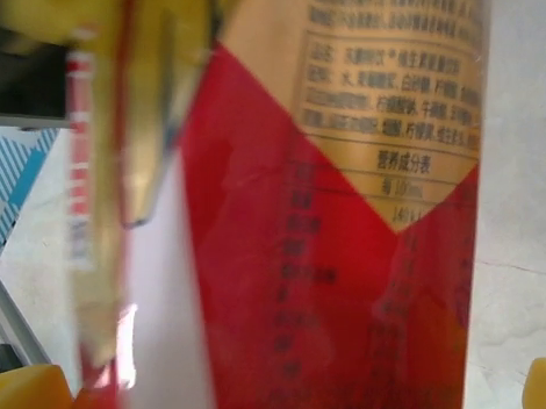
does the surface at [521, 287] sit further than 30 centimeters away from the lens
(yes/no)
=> No
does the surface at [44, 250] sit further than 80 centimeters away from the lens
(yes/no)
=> No
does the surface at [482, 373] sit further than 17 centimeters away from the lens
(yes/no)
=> Yes
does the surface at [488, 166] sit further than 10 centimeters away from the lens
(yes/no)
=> Yes
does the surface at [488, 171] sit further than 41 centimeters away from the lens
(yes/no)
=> No
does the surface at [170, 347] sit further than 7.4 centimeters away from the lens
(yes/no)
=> No
